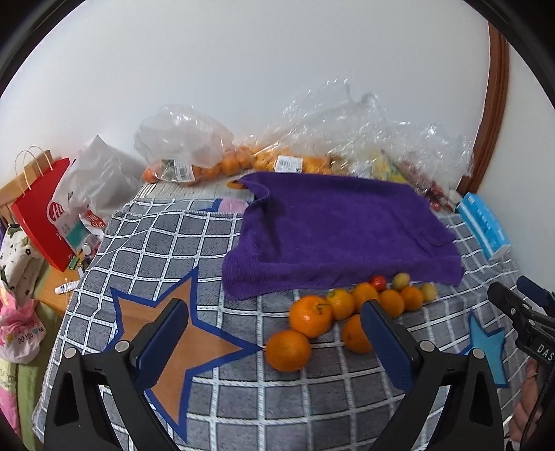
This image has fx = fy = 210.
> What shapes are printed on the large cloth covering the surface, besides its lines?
Stars
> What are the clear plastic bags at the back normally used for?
Holding or carrying items
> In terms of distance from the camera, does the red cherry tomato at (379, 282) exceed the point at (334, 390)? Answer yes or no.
yes
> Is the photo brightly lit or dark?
The photo is brightly lit.
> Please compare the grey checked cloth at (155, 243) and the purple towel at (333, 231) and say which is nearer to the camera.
That's the grey checked cloth.
